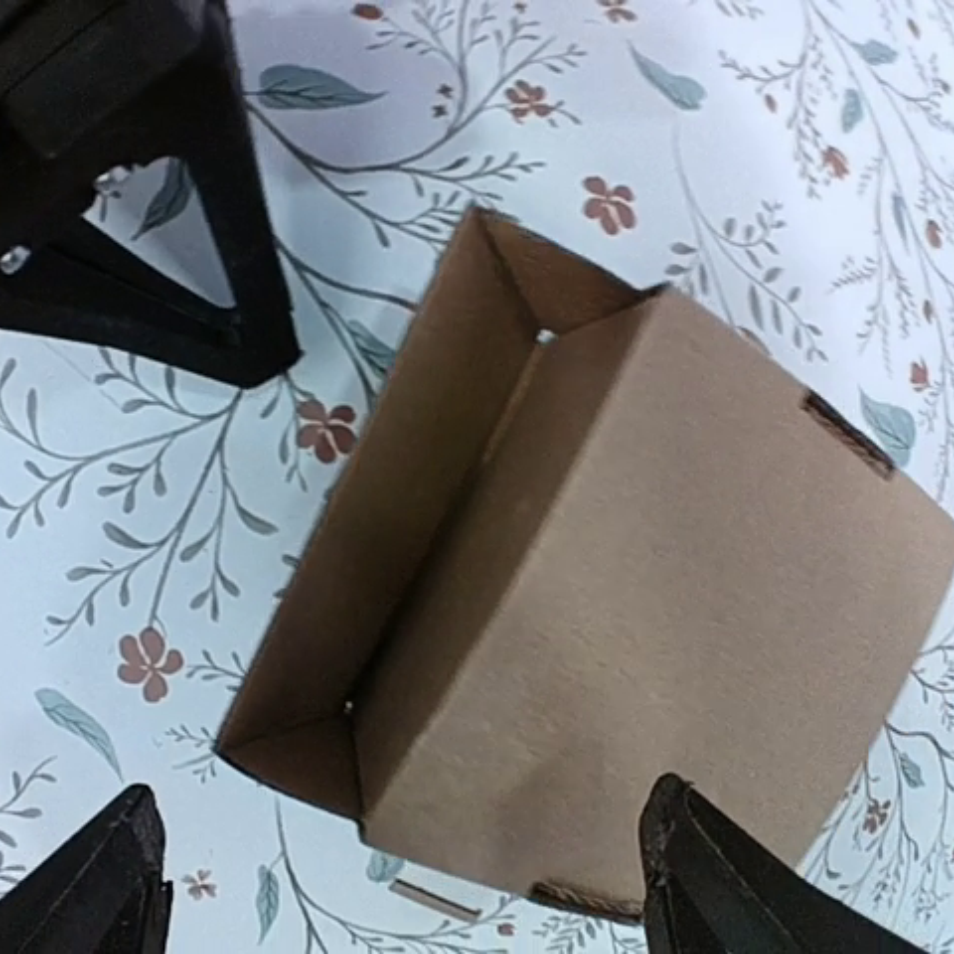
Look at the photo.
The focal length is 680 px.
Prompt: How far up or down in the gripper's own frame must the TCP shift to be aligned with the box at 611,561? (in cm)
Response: 2.9 centimeters up.

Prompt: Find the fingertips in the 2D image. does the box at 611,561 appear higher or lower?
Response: Higher.

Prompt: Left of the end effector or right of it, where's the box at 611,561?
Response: Right.

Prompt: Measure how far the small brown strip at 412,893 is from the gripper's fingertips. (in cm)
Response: 10.4 centimeters.

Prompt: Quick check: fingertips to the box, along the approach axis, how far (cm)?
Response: 2.9 centimeters.

